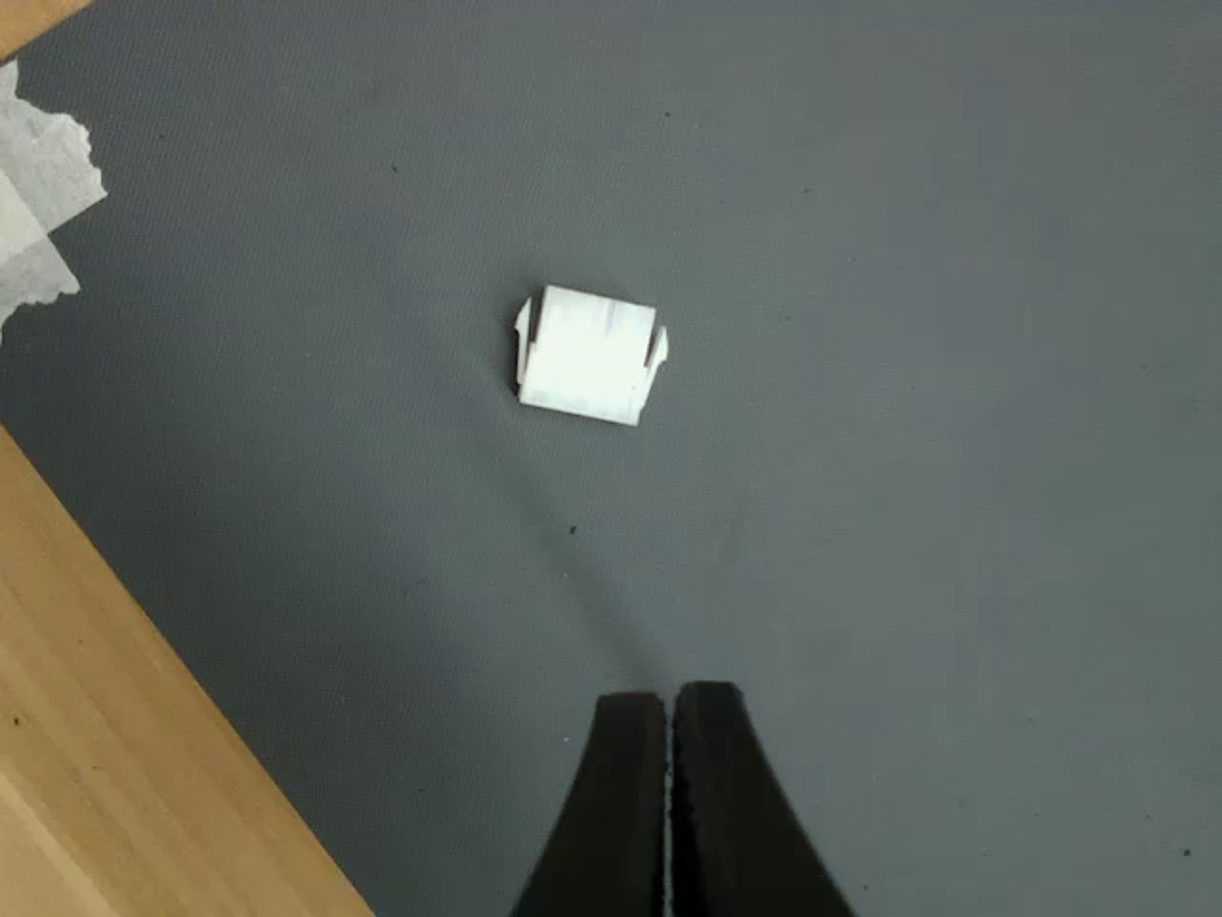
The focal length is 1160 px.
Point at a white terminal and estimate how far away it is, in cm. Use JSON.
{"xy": [590, 356], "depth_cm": 23.3}
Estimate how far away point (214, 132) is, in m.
0.231
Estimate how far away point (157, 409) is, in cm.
23.5
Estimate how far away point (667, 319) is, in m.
0.244
